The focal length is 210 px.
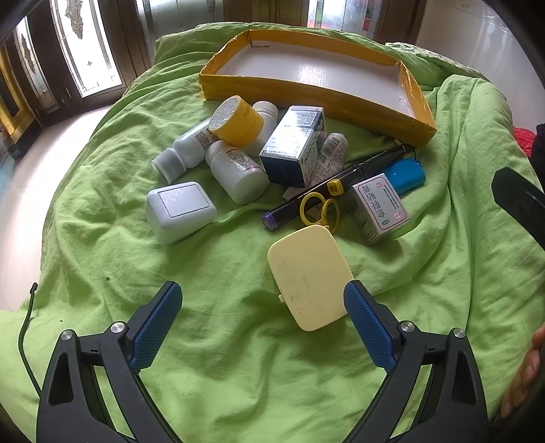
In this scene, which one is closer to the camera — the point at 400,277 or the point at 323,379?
the point at 323,379

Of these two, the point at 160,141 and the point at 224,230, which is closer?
the point at 224,230

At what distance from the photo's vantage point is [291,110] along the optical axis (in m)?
0.18

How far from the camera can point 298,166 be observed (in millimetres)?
149

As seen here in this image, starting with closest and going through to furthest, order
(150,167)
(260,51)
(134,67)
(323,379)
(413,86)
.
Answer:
(323,379) → (150,167) → (413,86) → (260,51) → (134,67)

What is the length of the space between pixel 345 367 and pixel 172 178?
0.21 meters

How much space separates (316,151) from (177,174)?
126 mm

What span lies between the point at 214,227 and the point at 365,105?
205 millimetres

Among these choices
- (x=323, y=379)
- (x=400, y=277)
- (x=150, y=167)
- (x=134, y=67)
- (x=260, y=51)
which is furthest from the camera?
(x=134, y=67)

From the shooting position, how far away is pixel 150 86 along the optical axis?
243mm

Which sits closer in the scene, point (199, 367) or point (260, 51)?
point (199, 367)

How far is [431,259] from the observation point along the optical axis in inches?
6.31

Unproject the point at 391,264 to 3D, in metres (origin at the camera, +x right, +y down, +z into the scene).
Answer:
(0.100, 0.031, 0.138)

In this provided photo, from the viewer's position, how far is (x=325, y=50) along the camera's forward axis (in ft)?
0.97

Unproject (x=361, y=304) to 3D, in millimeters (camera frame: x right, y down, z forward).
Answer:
(47, 38, 86)

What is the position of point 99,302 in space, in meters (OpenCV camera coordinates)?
(-0.116, 0.056, 0.109)

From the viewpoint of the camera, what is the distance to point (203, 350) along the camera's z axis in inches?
4.65

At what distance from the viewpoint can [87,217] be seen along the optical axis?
14.9 cm

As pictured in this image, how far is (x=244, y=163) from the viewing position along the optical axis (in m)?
0.16

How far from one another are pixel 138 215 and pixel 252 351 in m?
0.14

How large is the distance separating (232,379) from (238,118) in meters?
0.19

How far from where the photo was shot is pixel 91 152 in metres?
0.20

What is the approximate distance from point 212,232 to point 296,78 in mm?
263
